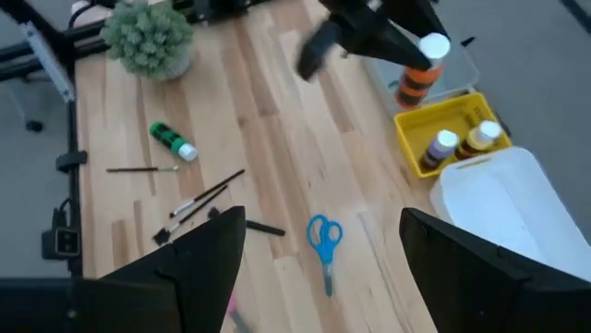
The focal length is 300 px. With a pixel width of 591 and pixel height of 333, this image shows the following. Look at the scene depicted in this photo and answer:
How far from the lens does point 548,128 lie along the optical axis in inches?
56.42

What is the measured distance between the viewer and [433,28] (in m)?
0.268

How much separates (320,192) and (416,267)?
0.423m

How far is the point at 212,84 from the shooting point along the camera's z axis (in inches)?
24.29

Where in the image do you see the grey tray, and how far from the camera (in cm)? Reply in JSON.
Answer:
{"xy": [462, 56], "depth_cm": 50.4}

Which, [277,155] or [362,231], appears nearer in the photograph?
[362,231]

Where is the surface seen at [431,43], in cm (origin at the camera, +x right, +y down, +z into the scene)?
(12.1, -11.1, 26.5)

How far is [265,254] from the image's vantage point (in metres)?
0.489

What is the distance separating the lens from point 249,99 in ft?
1.957

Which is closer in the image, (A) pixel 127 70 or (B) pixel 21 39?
(A) pixel 127 70

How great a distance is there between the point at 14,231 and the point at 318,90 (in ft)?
5.586

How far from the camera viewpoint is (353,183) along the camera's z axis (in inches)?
20.41

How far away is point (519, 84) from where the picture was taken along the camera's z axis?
1524 mm

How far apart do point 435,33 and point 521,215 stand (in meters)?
0.365

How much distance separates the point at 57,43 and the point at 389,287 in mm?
803

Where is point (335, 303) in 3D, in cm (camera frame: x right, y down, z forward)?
(6.1, 20.7, 45.4)

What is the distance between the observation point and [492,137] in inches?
16.56

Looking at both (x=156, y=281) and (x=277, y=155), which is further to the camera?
(x=277, y=155)
